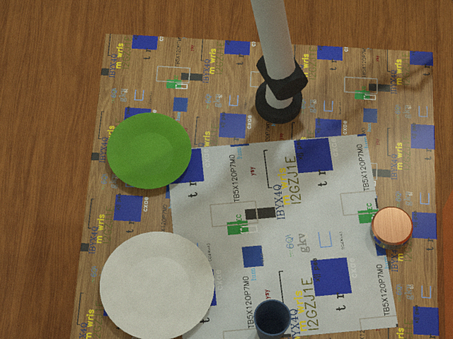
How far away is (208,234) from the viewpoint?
2.333m

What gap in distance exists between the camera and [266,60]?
223.7cm

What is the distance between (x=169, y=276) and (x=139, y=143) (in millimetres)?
305

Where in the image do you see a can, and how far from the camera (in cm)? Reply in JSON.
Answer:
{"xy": [391, 228], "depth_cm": 230.8}

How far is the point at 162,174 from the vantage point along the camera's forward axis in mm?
2379

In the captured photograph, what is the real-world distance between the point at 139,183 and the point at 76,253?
0.976 metres

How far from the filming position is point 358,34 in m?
3.601

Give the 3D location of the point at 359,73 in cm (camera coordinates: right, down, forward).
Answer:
(29.1, -21.0, 249.7)

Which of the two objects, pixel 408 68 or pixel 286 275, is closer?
pixel 286 275

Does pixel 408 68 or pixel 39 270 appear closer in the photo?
pixel 408 68

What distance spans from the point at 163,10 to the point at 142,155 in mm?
1314

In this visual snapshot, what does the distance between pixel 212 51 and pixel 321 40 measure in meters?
1.135

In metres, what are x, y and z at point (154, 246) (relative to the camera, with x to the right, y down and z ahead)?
(-0.146, 0.156, 2.309)

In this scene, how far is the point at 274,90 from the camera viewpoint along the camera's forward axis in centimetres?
230.8

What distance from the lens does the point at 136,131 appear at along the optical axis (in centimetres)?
242.0

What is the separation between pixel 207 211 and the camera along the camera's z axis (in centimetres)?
235.5

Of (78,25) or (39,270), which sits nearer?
(39,270)

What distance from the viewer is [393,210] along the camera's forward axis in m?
2.325
